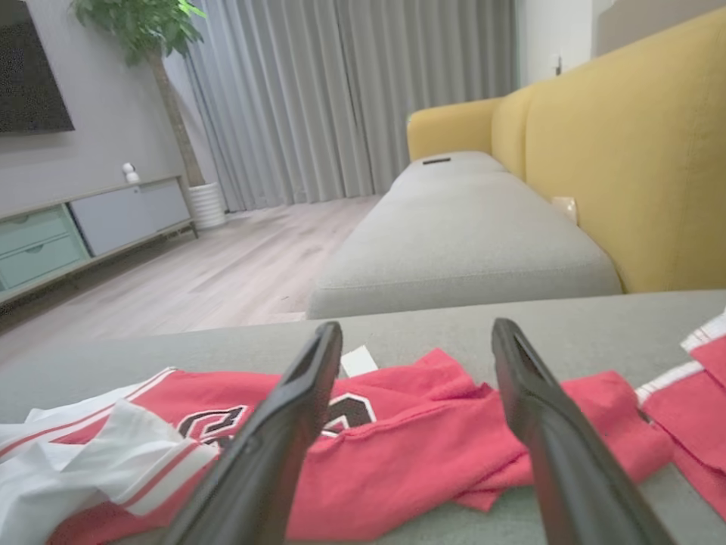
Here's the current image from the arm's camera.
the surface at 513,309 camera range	39.5 centimeters.
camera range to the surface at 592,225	72.4 centimeters.
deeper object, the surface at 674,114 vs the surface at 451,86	The surface at 451,86.
